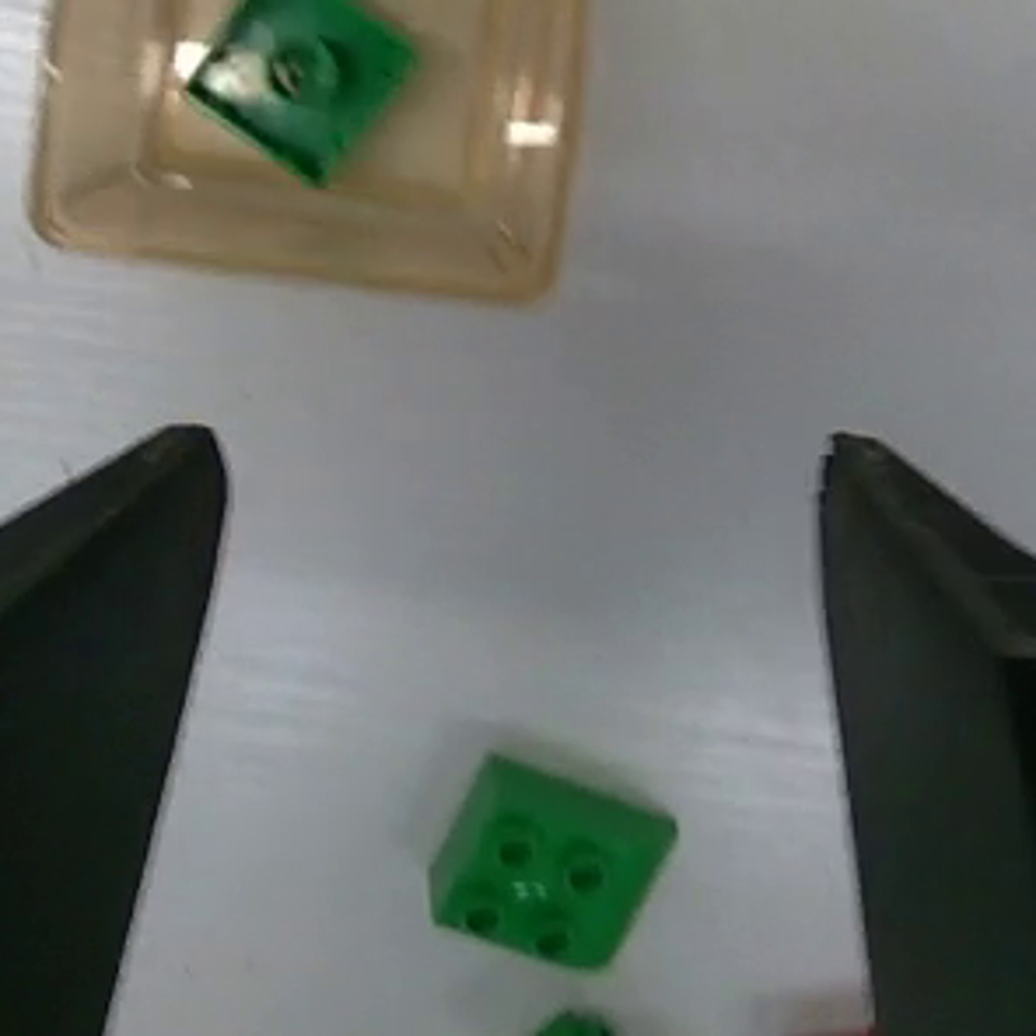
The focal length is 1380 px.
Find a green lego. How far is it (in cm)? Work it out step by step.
Position in the image: (547, 862)
Endpoints: (451, 833), (642, 901)
Span in pixels = √((642 − 451)² + (901 − 833)²) = 203 px
Physical span ≈ 4.3 cm
Distance = focal length × physical span ÷ span in pixels = 1380 × 4.3 ÷ 203 = 29.2 cm
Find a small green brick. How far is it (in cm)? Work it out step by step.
Position in the image: (299, 71)
Endpoints: (231, 20), (374, 121)
Span in pixels = √((374 − 231)² + (121 − 20)²) = 175 px
Physical span ≈ 3.1 cm
Distance = focal length × physical span ÷ span in pixels = 1380 × 3.1 ÷ 175 = 24.4 cm
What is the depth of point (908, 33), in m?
0.282
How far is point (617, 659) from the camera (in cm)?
29.7
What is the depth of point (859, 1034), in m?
0.323
